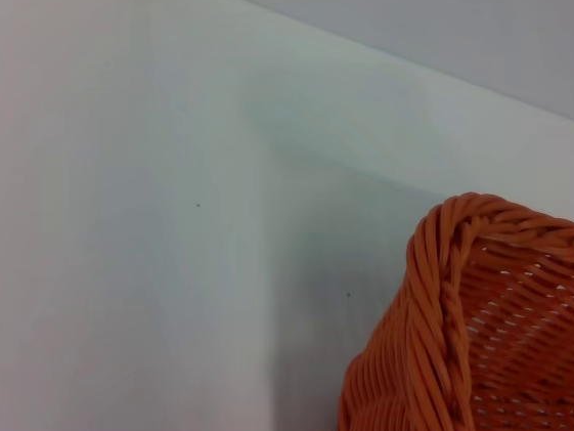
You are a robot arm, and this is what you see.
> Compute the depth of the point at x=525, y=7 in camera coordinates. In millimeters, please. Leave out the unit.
378
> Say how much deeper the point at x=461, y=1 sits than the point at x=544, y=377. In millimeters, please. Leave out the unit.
81
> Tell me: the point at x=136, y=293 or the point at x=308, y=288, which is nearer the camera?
point at x=136, y=293
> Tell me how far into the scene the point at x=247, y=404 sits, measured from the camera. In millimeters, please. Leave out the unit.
239
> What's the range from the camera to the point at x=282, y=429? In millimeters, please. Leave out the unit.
242
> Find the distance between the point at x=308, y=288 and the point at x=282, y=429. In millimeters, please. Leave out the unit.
62
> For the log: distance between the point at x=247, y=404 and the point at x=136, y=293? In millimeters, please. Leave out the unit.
60
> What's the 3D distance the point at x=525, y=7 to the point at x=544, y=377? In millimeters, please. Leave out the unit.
218
